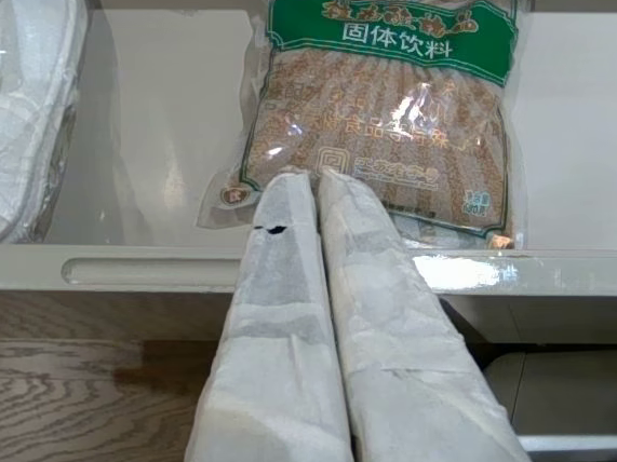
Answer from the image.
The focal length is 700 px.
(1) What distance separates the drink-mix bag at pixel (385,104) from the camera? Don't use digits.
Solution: fifty-two centimetres
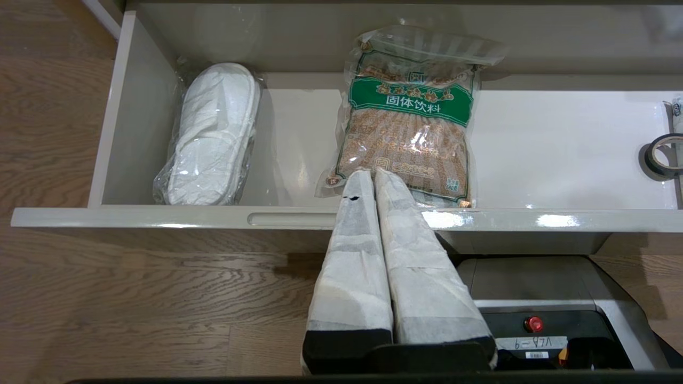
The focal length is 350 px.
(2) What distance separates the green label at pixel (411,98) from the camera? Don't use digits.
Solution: fifty-three centimetres
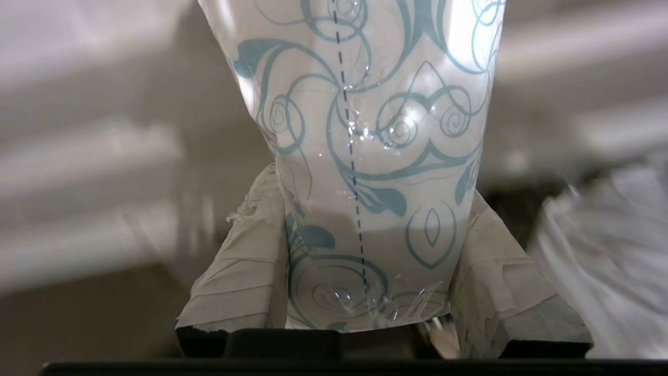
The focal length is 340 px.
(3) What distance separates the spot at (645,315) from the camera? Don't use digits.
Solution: forty-eight centimetres
